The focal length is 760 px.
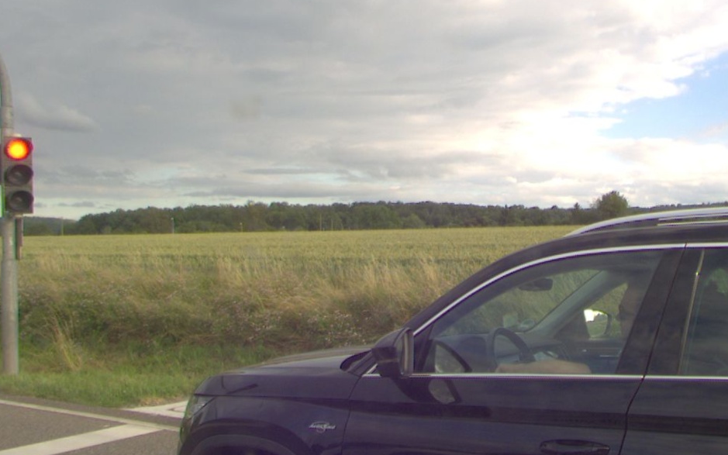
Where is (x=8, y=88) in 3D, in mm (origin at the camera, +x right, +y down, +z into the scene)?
(-5337, -1992, 12152)

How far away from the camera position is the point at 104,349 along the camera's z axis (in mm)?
14864

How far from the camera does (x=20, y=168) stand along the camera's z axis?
39.1 feet

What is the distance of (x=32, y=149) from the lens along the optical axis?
12.0 meters

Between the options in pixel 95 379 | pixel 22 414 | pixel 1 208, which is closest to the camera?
pixel 22 414

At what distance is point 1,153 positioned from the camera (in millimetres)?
12125

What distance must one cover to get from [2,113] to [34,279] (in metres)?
6.91

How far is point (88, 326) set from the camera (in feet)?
51.1

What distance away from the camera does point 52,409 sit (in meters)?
8.46

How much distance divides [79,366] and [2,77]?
443 centimetres

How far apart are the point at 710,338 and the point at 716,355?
13 cm

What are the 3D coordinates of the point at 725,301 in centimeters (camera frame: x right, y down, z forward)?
(113, 22, 227)

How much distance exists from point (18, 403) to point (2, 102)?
5052 millimetres

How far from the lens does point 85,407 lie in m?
8.56

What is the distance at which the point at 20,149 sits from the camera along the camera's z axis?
11948mm

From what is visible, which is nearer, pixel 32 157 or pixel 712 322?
pixel 712 322

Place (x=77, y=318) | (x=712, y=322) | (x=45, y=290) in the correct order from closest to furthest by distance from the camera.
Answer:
(x=712, y=322) < (x=77, y=318) < (x=45, y=290)

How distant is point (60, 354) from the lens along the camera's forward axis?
49.8 feet

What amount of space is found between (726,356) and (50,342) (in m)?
15.5

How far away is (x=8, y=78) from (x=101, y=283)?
5.90m

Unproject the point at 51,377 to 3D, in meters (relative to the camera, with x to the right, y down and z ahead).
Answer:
(-4.11, 1.93, 10.42)

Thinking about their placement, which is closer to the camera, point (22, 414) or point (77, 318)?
point (22, 414)

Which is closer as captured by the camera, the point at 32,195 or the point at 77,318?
the point at 32,195
